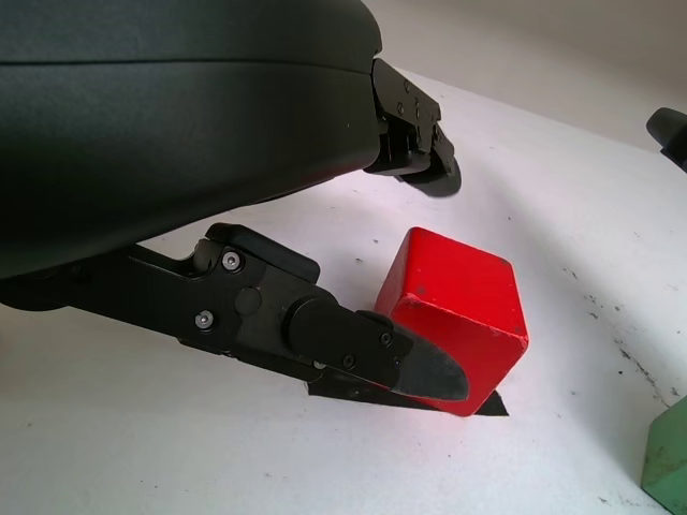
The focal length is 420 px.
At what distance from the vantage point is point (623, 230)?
0.339 m

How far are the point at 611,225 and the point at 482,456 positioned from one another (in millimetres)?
270

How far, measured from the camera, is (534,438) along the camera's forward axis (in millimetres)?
159

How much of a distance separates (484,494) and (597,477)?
0.174 feet

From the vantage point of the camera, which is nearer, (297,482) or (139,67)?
(139,67)

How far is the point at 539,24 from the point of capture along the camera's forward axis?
44.7 centimetres

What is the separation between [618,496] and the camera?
153mm

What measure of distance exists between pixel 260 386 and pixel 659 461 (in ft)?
0.505

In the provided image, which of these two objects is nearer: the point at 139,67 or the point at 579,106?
the point at 139,67

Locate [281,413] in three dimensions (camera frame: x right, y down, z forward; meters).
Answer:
(-0.019, 0.050, 0.131)

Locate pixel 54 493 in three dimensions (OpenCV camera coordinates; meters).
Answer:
(-0.067, 0.056, 0.098)

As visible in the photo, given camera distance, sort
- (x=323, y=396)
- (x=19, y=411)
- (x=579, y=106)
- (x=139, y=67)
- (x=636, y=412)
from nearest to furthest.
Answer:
(x=139, y=67)
(x=19, y=411)
(x=323, y=396)
(x=636, y=412)
(x=579, y=106)

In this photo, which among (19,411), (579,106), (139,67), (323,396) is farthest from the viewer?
(579,106)

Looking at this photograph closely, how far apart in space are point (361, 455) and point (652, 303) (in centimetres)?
23.8

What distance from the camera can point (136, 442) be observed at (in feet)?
0.364

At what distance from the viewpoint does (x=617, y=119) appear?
523mm

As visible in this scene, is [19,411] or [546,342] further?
[546,342]

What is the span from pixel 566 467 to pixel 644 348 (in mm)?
114

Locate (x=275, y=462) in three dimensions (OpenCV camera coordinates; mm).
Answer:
(-19, 60, 120)

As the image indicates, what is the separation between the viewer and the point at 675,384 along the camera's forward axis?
0.215 meters

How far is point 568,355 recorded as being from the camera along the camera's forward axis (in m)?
0.202

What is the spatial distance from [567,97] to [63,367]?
1.855 ft

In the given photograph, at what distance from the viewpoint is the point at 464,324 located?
0.132 m
